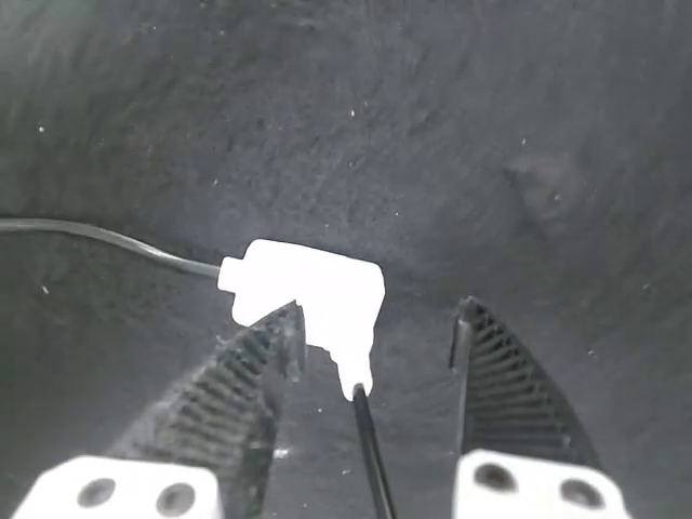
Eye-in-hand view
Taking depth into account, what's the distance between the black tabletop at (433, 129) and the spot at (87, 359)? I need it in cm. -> 15.8 centimetres
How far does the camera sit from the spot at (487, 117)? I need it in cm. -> 16.5 centimetres
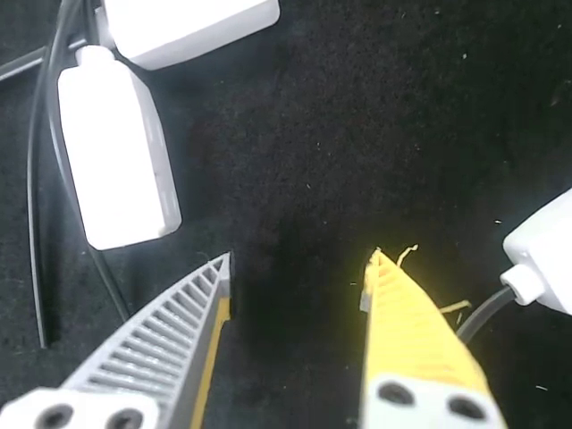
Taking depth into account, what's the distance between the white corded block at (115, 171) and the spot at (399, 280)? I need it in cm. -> 8.2 centimetres
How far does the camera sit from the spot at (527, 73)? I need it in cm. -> 13.8 centimetres
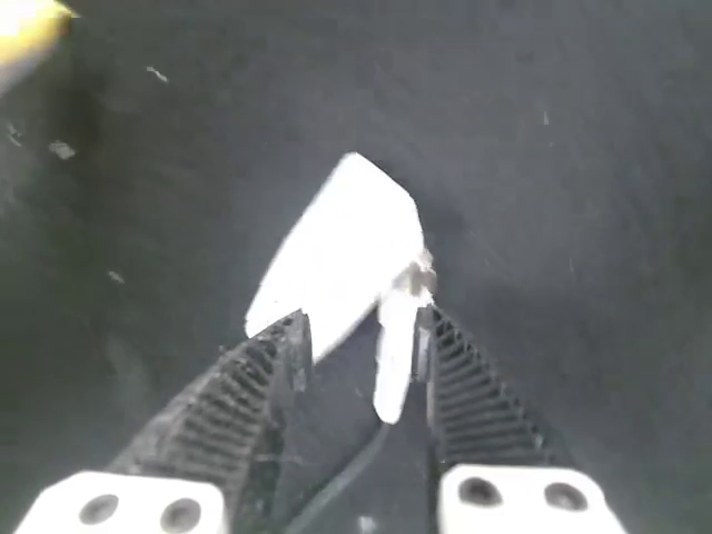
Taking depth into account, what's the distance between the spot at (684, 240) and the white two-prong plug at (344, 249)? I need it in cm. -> 10.1 centimetres
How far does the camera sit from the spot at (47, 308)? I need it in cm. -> 15.3 centimetres
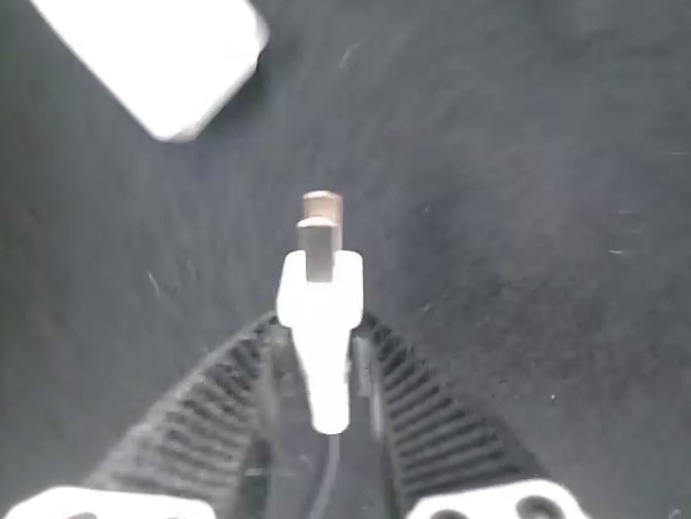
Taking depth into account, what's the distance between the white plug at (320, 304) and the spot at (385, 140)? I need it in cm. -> 6.4 centimetres
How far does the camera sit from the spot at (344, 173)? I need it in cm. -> 16.1 centimetres
